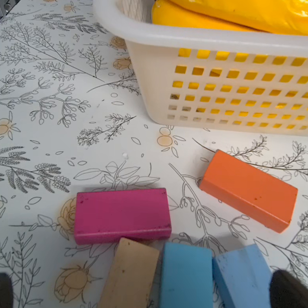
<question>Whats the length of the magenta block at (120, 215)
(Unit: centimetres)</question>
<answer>6.0 centimeters</answer>
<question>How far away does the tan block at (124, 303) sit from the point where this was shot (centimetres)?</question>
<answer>13.8 centimeters</answer>
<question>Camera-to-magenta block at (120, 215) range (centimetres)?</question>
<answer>16.7 centimeters</answer>
